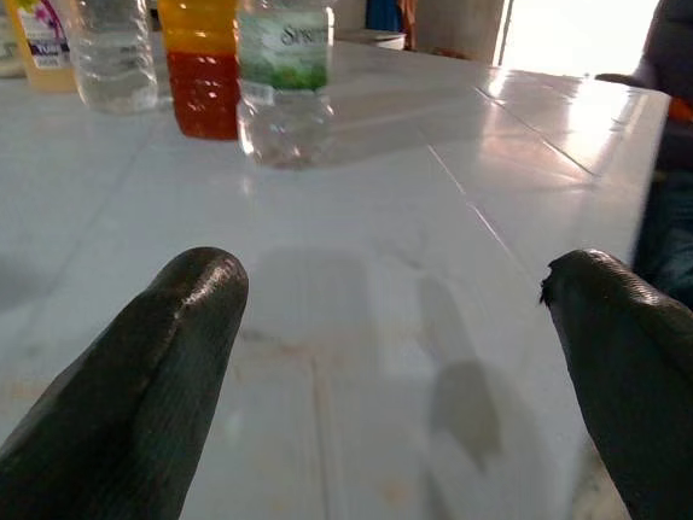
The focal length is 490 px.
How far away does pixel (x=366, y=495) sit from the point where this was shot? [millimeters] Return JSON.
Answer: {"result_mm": 123}
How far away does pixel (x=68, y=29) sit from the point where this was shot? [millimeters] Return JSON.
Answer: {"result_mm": 377}
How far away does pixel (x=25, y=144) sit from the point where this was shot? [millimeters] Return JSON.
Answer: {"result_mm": 327}
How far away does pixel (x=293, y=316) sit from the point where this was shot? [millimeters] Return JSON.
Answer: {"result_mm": 179}
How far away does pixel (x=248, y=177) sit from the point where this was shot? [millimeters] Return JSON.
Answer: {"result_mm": 284}
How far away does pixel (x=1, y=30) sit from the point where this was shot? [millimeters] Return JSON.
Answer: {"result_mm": 454}
